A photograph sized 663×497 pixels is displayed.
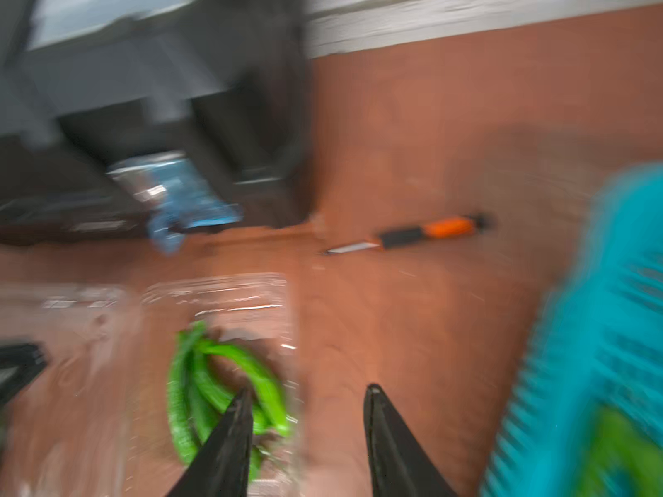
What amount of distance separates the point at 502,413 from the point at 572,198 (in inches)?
6.62

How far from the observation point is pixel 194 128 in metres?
0.117

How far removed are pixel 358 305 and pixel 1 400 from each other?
0.236 m

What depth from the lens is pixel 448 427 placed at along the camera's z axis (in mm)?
209

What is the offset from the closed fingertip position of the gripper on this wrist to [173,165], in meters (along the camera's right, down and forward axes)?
(-0.076, -0.089, 0.041)

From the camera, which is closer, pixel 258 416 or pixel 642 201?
pixel 642 201

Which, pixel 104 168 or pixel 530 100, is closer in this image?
pixel 104 168

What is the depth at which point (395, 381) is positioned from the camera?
0.726 ft

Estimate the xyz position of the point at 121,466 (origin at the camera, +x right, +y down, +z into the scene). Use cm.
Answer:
(-18.6, 18.0, 23.7)

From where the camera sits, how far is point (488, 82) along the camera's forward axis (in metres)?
0.280

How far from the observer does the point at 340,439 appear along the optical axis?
21.7cm

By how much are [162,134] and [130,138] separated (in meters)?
0.021

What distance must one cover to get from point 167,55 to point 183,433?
0.232m

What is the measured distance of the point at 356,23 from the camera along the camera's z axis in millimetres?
328

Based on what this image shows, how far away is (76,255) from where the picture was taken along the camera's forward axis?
29.6 centimetres

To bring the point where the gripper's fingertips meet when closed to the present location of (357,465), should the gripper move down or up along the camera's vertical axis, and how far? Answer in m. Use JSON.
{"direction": "down", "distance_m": 0.101}

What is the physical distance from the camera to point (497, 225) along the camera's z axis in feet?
0.788

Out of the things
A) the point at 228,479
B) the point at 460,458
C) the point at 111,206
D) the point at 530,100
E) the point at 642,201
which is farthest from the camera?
the point at 530,100

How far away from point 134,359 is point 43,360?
9.5cm

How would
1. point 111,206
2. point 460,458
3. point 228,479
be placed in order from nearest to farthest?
point 228,479, point 111,206, point 460,458

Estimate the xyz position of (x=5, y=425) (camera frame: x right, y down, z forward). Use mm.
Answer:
(-327, 166, 261)

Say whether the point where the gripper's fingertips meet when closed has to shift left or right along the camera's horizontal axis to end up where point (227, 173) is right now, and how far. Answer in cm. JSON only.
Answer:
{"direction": "left", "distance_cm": 4.9}

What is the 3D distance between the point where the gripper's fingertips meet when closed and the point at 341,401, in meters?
0.143

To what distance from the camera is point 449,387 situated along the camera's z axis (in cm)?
21.5

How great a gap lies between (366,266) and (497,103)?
0.631 ft

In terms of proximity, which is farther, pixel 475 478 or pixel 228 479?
pixel 475 478

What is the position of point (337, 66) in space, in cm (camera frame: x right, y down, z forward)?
(0.6, -19.2, 31.4)
